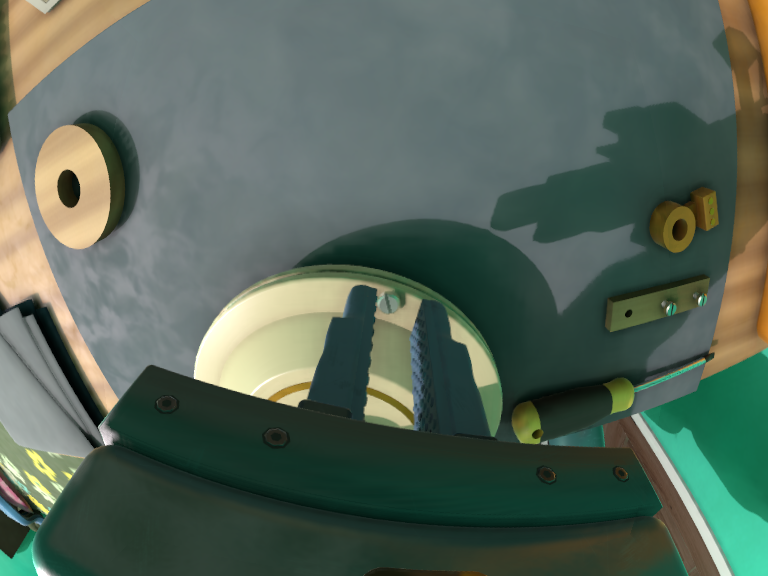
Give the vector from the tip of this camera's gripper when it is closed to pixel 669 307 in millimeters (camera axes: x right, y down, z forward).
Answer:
(199, 3, 52)

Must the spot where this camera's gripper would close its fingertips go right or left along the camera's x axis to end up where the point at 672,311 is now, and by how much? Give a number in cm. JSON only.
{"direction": "right", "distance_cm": 20.4}

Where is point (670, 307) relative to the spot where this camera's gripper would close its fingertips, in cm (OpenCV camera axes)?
(20.0, 0.3, 5.2)

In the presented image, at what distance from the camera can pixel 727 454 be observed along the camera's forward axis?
0.489 meters

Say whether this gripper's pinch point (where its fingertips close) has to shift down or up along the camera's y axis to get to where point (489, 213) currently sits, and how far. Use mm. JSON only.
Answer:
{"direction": "up", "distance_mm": 54}

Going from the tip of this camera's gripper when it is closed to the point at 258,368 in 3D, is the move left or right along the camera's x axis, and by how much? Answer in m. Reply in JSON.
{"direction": "left", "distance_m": 0.069}

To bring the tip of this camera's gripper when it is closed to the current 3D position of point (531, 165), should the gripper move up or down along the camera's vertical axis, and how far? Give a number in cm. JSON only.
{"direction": "up", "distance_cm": 8.1}

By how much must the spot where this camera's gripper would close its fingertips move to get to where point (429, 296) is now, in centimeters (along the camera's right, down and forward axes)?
(1.8, -0.6, 2.7)

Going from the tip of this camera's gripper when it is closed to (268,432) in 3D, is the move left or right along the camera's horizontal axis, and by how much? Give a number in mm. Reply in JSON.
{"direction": "left", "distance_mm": 24}

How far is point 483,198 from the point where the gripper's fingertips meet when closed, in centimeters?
9.3

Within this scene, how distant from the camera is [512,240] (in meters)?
0.208

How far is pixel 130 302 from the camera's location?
0.234 metres

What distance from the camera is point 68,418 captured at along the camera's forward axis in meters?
0.284

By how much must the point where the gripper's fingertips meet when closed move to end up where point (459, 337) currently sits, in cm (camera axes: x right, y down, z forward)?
(3.4, 1.4, 2.8)

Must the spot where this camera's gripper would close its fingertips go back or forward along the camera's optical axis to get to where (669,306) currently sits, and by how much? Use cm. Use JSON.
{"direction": "forward", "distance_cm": 5.2}

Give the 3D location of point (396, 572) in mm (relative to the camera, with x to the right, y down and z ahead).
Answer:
(2, 37, 37)

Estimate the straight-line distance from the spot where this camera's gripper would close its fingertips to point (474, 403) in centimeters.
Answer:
6.5
